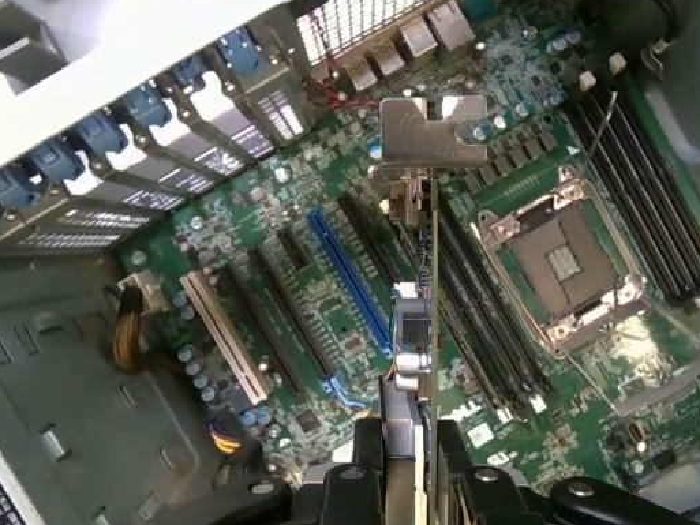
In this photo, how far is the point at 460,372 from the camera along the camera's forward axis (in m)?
0.323

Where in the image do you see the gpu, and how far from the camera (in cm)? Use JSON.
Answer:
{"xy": [420, 349], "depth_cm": 14.7}

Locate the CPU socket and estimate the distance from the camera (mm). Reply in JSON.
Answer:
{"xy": [565, 273], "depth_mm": 317}

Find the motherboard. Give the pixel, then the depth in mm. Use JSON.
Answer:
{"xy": [273, 225], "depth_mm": 325}

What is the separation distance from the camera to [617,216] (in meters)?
0.317

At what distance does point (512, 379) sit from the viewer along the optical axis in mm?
317

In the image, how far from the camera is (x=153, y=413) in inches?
11.21

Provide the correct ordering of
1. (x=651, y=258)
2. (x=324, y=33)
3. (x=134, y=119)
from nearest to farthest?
(x=134, y=119)
(x=324, y=33)
(x=651, y=258)

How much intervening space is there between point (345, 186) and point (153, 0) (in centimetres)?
16.8

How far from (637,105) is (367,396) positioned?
23.8 cm

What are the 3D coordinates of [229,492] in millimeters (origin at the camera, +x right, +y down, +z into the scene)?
(-22, 43, 99)

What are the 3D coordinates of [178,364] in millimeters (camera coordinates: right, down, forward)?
(-103, 62, 324)

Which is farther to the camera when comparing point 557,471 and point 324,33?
point 557,471

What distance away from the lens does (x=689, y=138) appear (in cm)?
30.1

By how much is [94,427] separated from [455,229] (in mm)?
212

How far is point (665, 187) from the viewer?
31.2 cm

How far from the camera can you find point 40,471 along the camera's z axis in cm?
19.5

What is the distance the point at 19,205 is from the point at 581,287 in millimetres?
289

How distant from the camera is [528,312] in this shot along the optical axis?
0.318m

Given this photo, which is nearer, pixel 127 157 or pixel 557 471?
pixel 127 157
